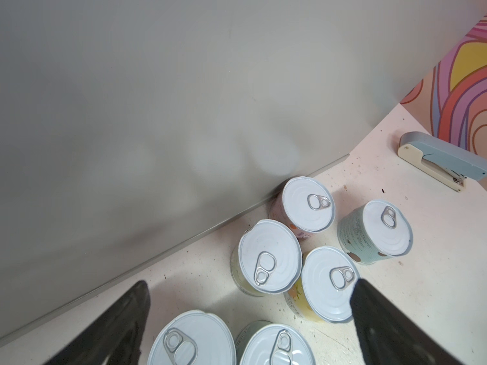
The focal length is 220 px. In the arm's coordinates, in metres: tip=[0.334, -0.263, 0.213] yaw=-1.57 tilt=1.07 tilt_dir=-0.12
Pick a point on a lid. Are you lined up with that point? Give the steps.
Lid: at (193, 342)
Going straight down, the gripper lands at: (215, 312)
Error right in the image ≈ -0.018 m
Error up in the image ≈ -0.021 m
Image right, in the arm's axes = (cos(yaw), sin(yaw)) = (cos(-1.57), sin(-1.57)) = (0.001, -1.000)
Image up, in the arm's axes = (-sin(yaw), cos(yaw)) = (1.000, 0.001)
Move = error right × image right + error up × image up = -0.018 × (0.001, -1.000) + (-0.021) × (1.000, 0.001) = (-0.021, 0.018) m
Target = tip + move = (0.334, -0.263) + (-0.021, 0.018) = (0.313, -0.245) m
Length of the move = √((-0.021)² + 0.018²) = 0.028 m
Lined up (within 0.02 m)? 0.028 ≥ 0.02, so no
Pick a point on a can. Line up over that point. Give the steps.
Can: at (374, 232)
Going straight down, the gripper lands at: (215, 312)
Error right in the image ≈ 0.202 m
Error up in the image ≈ 0.085 m
Image right, in the arm's axes = (cos(yaw), sin(yaw)) = (cos(-1.57), sin(-1.57)) = (0.001, -1.000)
Image up, in the arm's axes = (-sin(yaw), cos(yaw)) = (1.000, 0.001)
Move = error right × image right + error up × image up = 0.202 × (0.001, -1.000) + 0.085 × (1.000, 0.001) = (0.085, -0.202) m
Target = tip + move = (0.334, -0.263) + (0.085, -0.202) = (0.419, -0.465) m
Length of the move = √(0.085² + (-0.202)²) = 0.219 m
Already lined up (within 0.02 m)? 0.219 ≥ 0.02, so no
